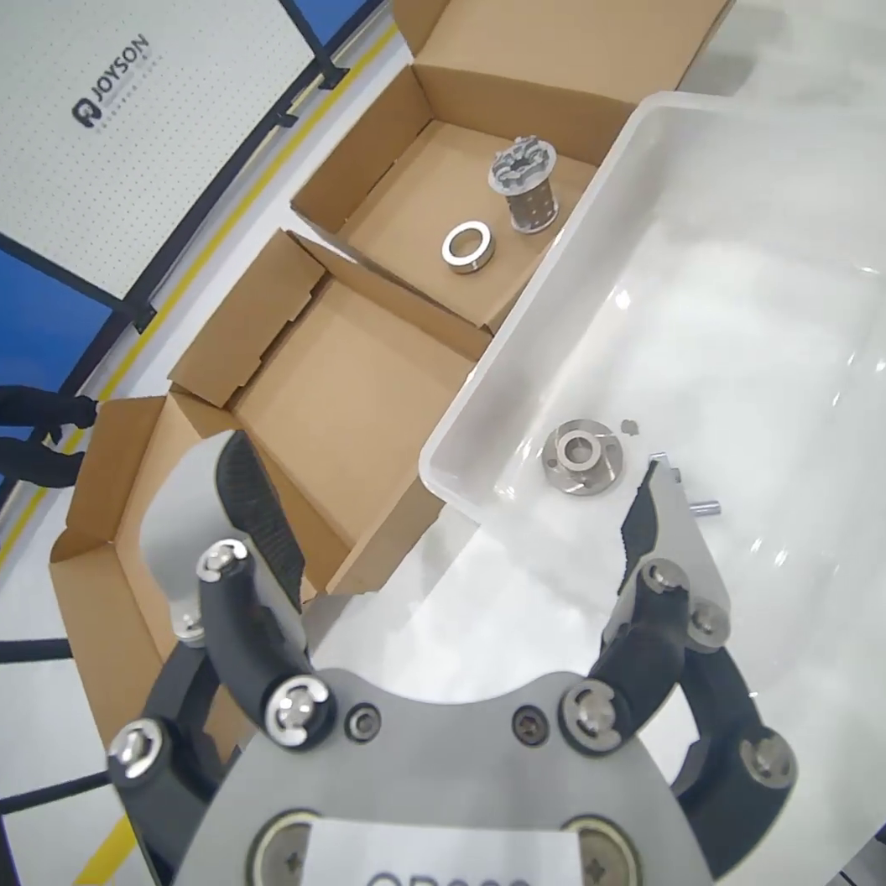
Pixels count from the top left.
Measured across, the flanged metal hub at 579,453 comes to 5.6 centimetres.
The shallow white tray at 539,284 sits 25.0 centimetres from the camera.
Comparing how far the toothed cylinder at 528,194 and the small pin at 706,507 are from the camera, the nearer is the small pin.
